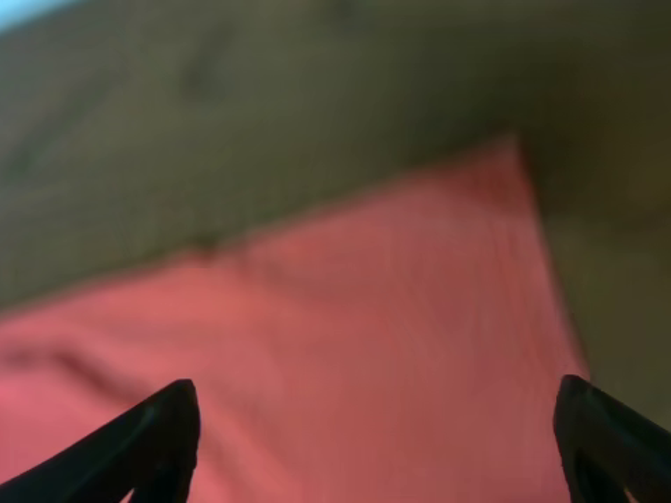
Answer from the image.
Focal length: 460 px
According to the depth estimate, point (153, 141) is two hundred seventy-three millimetres from the camera.
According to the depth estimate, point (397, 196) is two hundred twenty-two millimetres from the camera.
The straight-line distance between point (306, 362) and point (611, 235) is one hundred fifty-four millimetres.
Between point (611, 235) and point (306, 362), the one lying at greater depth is point (306, 362).
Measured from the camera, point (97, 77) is two hundred ninety-two millimetres away.
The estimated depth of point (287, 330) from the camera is two hundred thirty-four millimetres.
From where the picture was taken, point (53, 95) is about three hundred one millimetres away.
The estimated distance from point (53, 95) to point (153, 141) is eighty-five millimetres.
